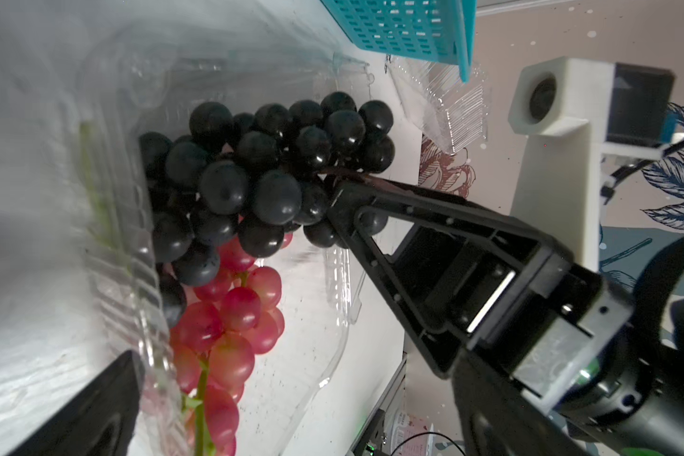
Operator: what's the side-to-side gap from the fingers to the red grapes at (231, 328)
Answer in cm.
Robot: Left 2.9 cm.
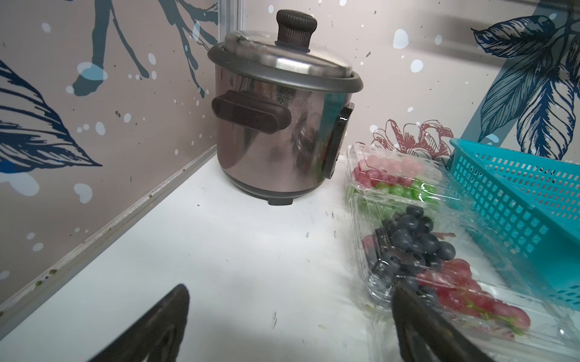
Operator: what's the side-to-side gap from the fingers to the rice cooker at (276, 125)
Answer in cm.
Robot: Left 1.2 cm.
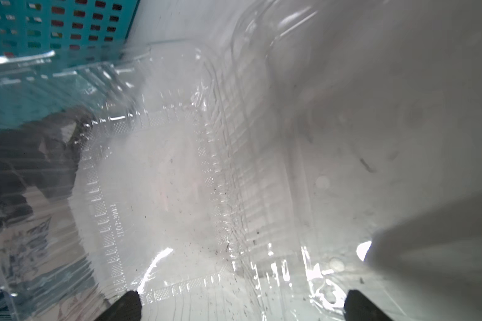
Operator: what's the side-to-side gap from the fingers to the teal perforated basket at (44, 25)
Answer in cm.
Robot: Left 16.2 cm.
